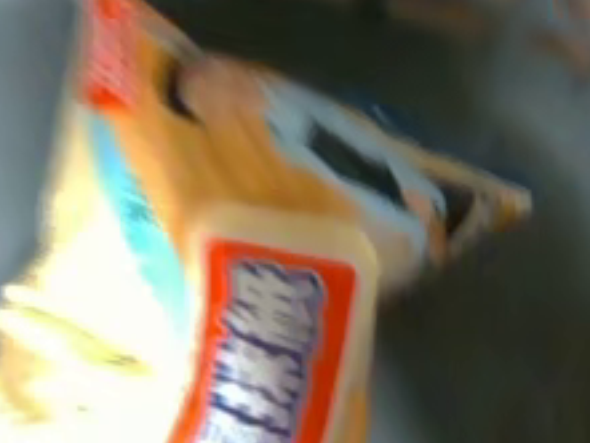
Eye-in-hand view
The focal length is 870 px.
Q1. Does the spot at (391, 388) lie beyond 50 cm of the camera? Return a boolean.
A1. false

Q2. Does the spot at (444, 57) lie beyond 60 cm of the camera? Return a boolean.
A2. false

Q3. Does the spot at (535, 340) lie beyond 20 cm of the camera? Return a boolean.
A3. true

Q4. Does the spot at (484, 236) lie beyond 57 cm of the camera? Return a boolean.
A4. false

Q5. Does the spot at (17, 1) lie beyond 10 cm of the camera? Return a boolean.
A5. true

